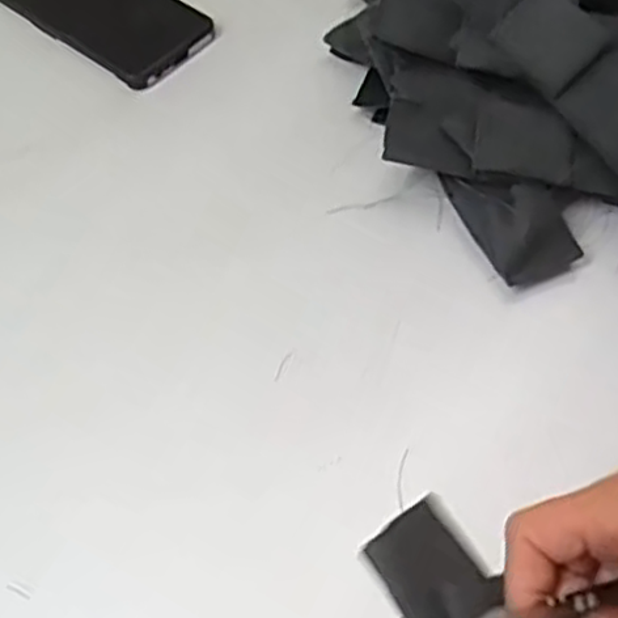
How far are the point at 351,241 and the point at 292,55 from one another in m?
0.174

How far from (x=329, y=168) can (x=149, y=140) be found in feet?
0.391

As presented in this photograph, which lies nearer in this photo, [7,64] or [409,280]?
[409,280]

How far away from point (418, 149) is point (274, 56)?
16.6 centimetres

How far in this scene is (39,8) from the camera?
63.6 cm

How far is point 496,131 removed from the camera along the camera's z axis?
0.474 meters

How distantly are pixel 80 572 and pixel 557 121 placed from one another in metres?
0.334

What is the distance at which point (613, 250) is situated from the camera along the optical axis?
46.2 cm

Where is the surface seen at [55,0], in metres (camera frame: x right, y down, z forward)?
(-0.187, -0.228, 0.639)

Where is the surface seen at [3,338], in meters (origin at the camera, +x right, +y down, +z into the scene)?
(-0.171, 0.016, 0.497)

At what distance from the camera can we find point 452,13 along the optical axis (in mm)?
495

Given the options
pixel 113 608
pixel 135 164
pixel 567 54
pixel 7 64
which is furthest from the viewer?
pixel 7 64

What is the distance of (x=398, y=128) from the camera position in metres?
0.481

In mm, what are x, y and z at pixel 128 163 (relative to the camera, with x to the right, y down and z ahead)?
(-113, -92, 544)

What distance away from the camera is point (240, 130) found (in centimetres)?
55.4

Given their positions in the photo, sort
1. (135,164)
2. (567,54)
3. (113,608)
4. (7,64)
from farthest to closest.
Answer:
(7,64) → (135,164) → (567,54) → (113,608)

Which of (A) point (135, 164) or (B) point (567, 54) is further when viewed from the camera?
(A) point (135, 164)

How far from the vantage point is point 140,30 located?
1.989ft

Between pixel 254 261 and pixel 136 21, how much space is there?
0.231 metres

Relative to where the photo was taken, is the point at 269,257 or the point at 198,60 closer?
the point at 269,257

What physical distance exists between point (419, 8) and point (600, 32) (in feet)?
0.362

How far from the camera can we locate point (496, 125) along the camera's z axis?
0.475 meters

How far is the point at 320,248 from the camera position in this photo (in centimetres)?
49.5
